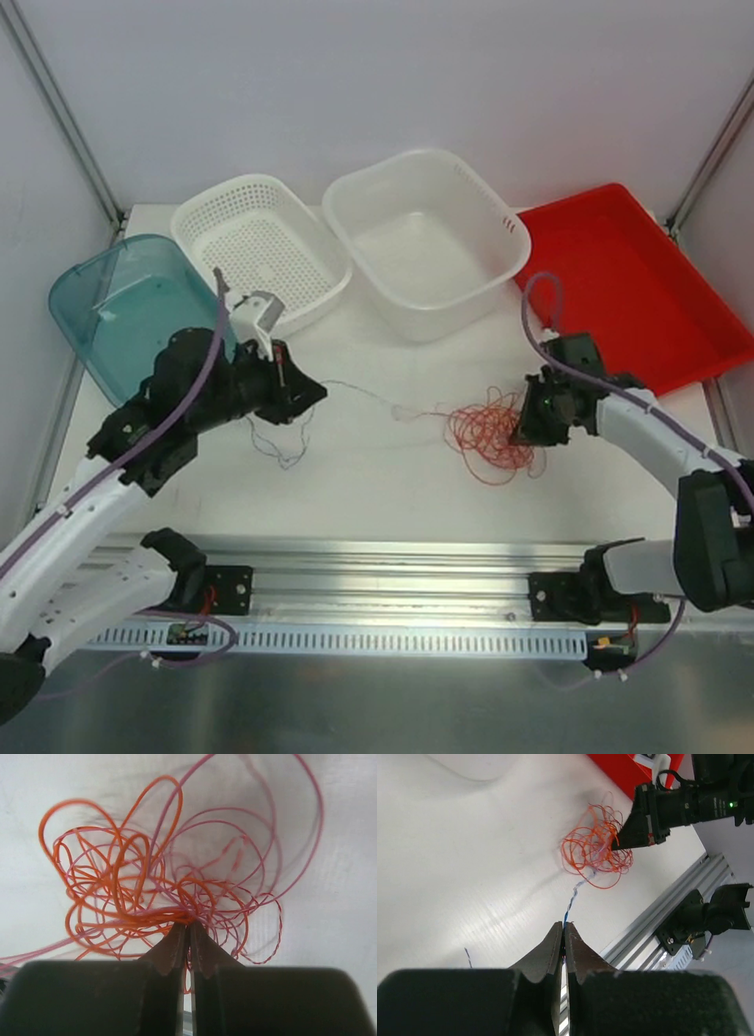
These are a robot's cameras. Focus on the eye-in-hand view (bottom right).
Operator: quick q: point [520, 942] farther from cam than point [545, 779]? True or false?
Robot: False
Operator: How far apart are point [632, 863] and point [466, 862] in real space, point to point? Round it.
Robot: 34 centimetres
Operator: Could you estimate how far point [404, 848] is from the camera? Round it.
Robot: 32 centimetres
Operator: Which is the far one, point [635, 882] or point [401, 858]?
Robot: Point [635, 882]
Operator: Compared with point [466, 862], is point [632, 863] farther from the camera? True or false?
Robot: True
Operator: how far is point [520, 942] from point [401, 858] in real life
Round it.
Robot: 20 centimetres
